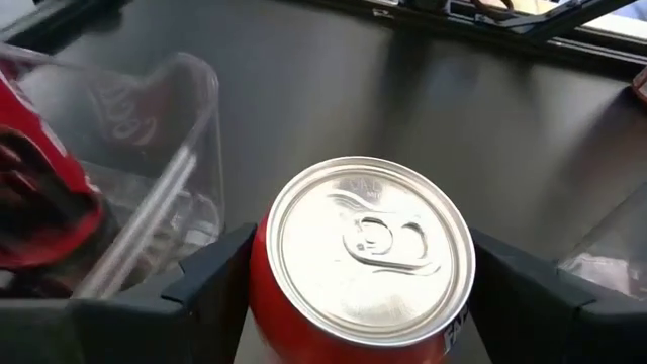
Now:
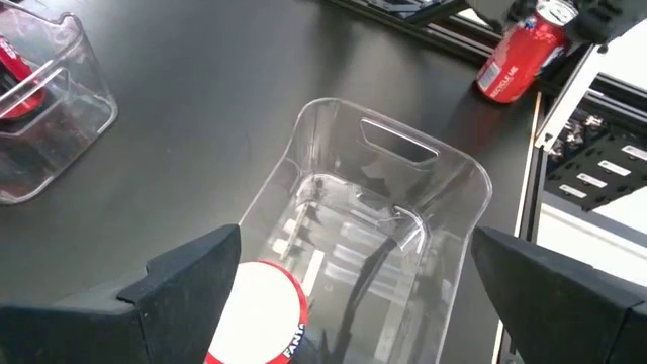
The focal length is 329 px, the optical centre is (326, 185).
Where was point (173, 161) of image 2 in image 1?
hidden
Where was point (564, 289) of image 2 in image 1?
on the gripper
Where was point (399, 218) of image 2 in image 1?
out of view
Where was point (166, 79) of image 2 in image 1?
[274, 161]
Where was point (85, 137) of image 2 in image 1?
hidden
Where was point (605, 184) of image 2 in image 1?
out of view
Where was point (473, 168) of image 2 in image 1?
out of view
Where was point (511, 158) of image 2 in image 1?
out of view
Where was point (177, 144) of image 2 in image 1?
hidden
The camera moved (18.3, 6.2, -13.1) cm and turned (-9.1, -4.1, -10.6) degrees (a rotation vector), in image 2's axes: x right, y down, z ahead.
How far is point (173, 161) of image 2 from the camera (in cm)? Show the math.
Match in image 1: hidden, so can't triangulate
Estimated depth ≈ 35.4 cm
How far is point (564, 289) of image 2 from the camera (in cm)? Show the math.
Match in image 1: it moves with the camera, so can't triangulate
Estimated depth ≈ 7.0 cm
